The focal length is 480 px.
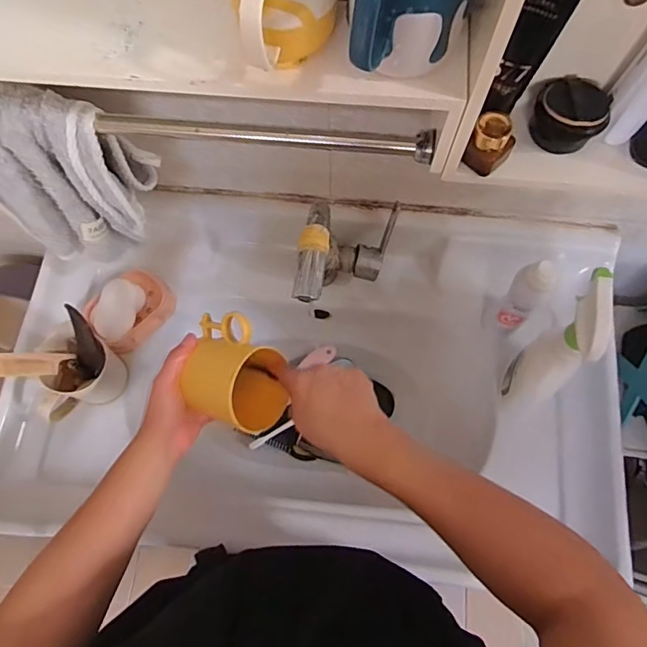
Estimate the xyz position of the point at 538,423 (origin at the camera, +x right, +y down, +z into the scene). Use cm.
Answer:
(29.9, 13.8, 66.9)

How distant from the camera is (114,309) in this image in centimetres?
69.5

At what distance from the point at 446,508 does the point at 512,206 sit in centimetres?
43.7

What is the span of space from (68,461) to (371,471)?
1.557 feet

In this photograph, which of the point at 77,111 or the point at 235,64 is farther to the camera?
the point at 77,111

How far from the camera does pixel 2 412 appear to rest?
635mm

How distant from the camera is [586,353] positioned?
463 mm

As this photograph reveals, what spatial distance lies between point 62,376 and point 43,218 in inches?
7.90

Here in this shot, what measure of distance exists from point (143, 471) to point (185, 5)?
0.410 meters

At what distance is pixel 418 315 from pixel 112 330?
1.490 ft

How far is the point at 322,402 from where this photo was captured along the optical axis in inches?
16.63

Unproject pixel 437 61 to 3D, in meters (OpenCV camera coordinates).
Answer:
(0.084, -0.194, 0.357)

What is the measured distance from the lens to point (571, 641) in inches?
11.68

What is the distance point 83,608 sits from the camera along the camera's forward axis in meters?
0.395

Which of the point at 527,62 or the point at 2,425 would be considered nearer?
the point at 527,62

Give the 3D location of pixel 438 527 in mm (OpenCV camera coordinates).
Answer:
(89, 158, 373)

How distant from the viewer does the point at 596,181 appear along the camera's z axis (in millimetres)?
457

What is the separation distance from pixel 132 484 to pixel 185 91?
348mm

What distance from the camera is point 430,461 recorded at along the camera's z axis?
38.8 centimetres

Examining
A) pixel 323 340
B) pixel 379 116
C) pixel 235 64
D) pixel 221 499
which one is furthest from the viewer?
pixel 323 340

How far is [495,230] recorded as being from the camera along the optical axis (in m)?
0.670

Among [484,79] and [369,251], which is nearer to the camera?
[484,79]

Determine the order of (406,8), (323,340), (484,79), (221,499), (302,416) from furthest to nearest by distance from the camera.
(323,340) → (221,499) → (302,416) → (484,79) → (406,8)
